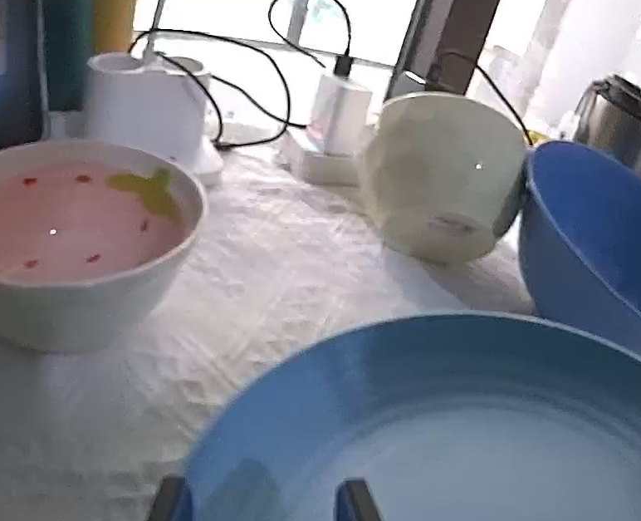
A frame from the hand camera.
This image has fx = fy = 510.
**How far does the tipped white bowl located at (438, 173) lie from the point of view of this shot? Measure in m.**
0.29 m

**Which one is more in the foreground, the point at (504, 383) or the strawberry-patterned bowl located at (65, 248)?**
The point at (504, 383)

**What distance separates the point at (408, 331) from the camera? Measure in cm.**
19 cm

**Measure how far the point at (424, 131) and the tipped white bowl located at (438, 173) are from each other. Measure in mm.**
26 mm

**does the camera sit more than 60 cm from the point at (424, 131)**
No

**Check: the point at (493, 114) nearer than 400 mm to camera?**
Yes

